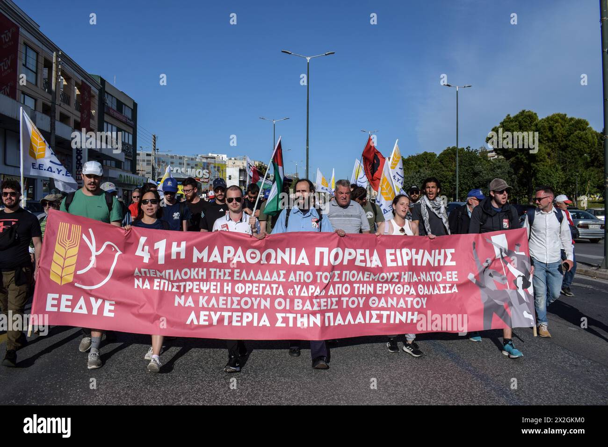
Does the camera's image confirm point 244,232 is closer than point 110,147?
Yes

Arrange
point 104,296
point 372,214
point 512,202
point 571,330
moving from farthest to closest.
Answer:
point 512,202 > point 372,214 > point 571,330 > point 104,296

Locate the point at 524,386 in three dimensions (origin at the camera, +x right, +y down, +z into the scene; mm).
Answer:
(2010, 1483, 3934)

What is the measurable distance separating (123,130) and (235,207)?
55.5 metres

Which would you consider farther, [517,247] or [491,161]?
[491,161]

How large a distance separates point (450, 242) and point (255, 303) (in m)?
2.35

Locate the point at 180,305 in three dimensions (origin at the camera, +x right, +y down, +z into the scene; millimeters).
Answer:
(-1266, 838, 4441)

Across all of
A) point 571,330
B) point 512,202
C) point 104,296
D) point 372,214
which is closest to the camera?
point 104,296

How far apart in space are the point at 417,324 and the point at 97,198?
12.7 ft

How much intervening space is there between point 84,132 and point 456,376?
39.2 m

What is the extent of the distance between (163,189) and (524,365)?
5.03 m

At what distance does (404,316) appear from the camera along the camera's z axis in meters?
4.75

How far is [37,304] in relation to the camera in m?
4.35

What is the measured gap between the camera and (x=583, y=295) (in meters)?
8.35

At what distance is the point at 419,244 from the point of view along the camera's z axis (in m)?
4.94

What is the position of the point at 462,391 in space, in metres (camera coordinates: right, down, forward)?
(1.39, 1.47, 3.79)

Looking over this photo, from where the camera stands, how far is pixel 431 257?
4.94 meters

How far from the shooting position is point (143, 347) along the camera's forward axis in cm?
503

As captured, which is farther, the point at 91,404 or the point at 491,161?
the point at 491,161

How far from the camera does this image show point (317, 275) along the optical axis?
4.61 meters

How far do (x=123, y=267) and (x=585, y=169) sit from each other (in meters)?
42.0

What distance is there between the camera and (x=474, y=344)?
5.23 metres

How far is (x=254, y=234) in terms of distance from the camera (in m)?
5.03
